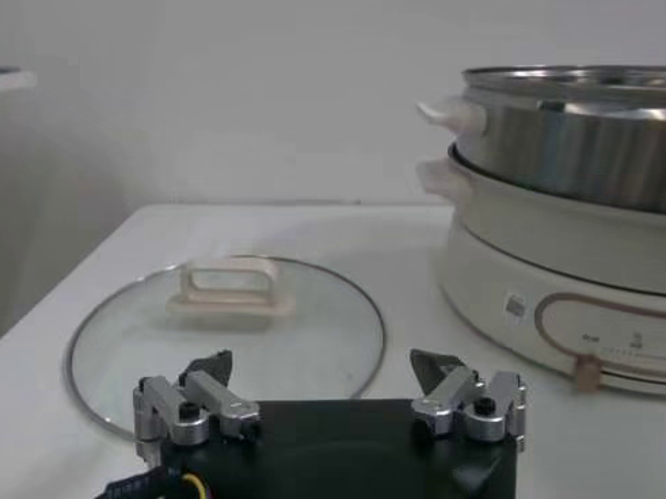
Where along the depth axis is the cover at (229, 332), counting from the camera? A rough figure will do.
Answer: 40 centimetres or so.
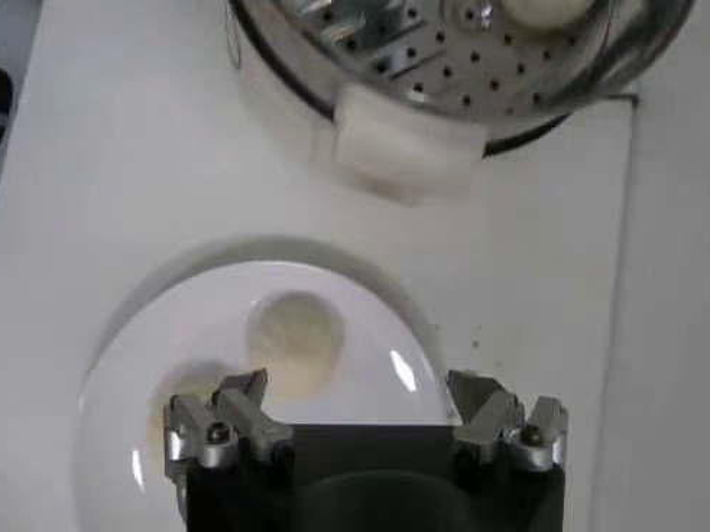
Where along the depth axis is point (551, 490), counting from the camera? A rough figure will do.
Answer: 14 centimetres or so.
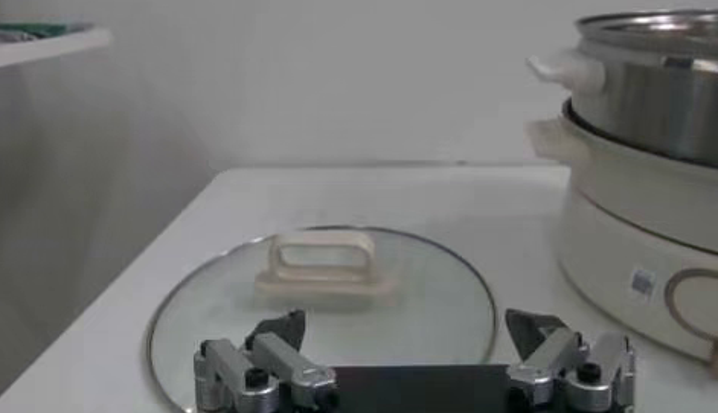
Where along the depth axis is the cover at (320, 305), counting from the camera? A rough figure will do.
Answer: 43 centimetres or so.
